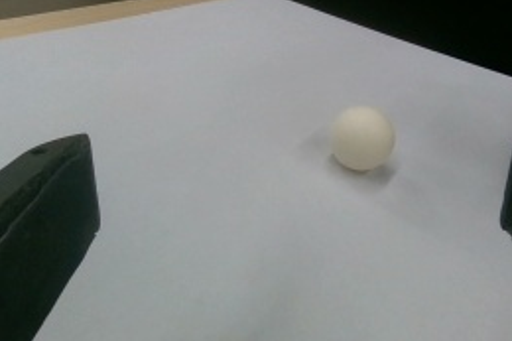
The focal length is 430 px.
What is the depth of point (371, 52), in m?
0.455
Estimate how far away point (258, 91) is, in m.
0.345
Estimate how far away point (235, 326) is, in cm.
17.1
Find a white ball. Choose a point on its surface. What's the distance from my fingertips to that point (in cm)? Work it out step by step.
Where the fingertips would meet: pixel (292, 150), depth ≈ 11.4 cm
White ball: pixel (361, 129), depth ≈ 25.1 cm
Ahead = object depth - fingertip depth = 25.1 - 11.4 = 13.7 cm
Right of the fingertips ≈ 5.2 cm
Down from the fingertips ≈ -0.4 cm
Distance = √(ahead² + right² + down²) = √(13.7² + 5.2² + (-0.4)²) = 14.7 cm
